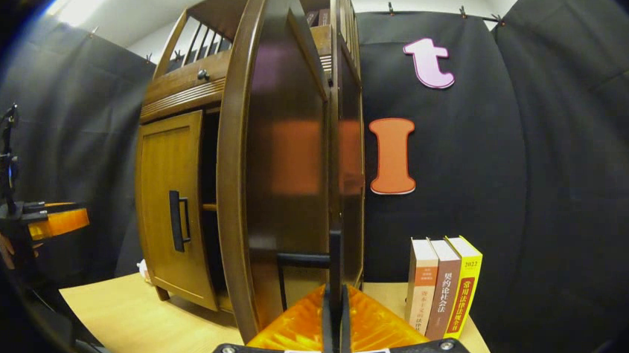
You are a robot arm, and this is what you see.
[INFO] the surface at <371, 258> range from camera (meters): 0.880
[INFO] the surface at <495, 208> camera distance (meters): 0.730
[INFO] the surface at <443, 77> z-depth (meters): 0.829
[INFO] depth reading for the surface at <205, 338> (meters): 0.399
